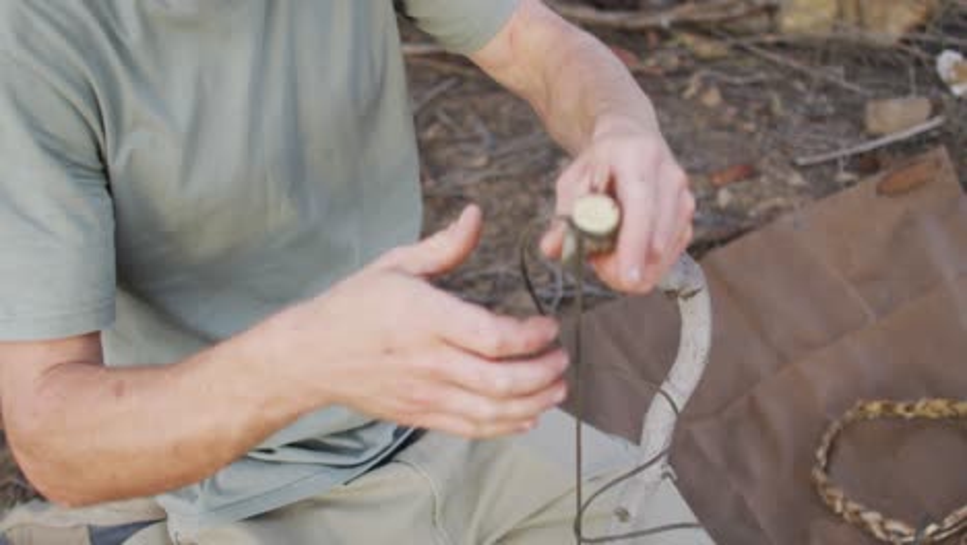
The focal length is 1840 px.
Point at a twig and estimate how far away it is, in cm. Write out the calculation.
Position in the image: (870, 145)
Edge pixels: (798, 166), (943, 122)
Span in pixels = sqrt((943 - 798)^2 + (166 - 122)^2) = 152 px
Actual span: about 13.2 cm
Distance from the camera = focal length * actual span / span in pixels = 1840 * 13.2 / 152 = 159.8 cm
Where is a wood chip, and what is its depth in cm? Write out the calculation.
Position in the image: (895, 114)
Edge pixels: (866, 120), (932, 108)
Span in pixels = sqrt((932 - 866)^2 + (120 - 108)^2) = 67 px
Actual span: about 5.9 cm
Distance from the camera = focal length * actual span / span in pixels = 1840 * 5.9 / 67 = 162.0 cm
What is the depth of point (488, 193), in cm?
163.4
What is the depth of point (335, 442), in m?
0.974
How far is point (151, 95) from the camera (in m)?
0.852
